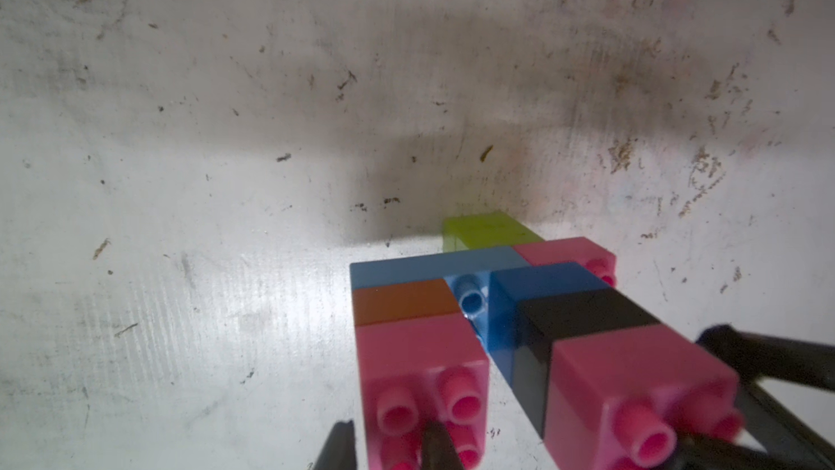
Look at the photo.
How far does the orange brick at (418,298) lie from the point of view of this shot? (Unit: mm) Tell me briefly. From the viewpoint of this photo, the orange brick at (418,298) is 115 mm away.
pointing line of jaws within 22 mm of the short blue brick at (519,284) no
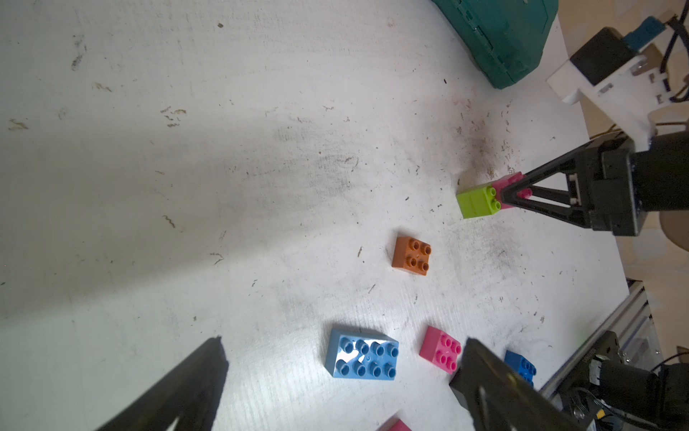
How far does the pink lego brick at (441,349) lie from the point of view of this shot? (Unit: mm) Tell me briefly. From the viewpoint of this photo, the pink lego brick at (441,349) is 248 mm away.
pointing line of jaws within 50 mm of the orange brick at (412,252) no
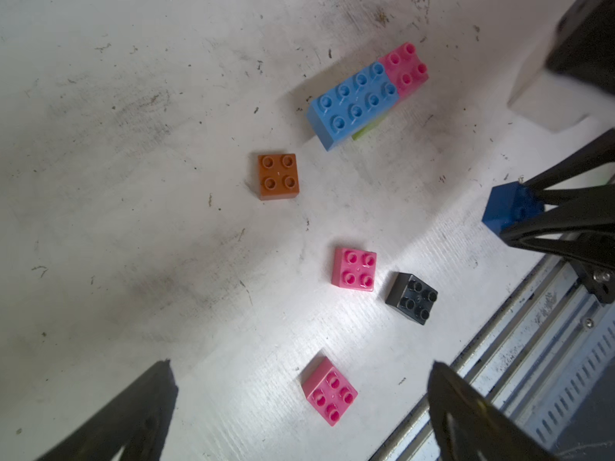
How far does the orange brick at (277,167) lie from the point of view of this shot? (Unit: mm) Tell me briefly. From the viewpoint of this photo, the orange brick at (277,167) is 208 mm away.
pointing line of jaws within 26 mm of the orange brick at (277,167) no
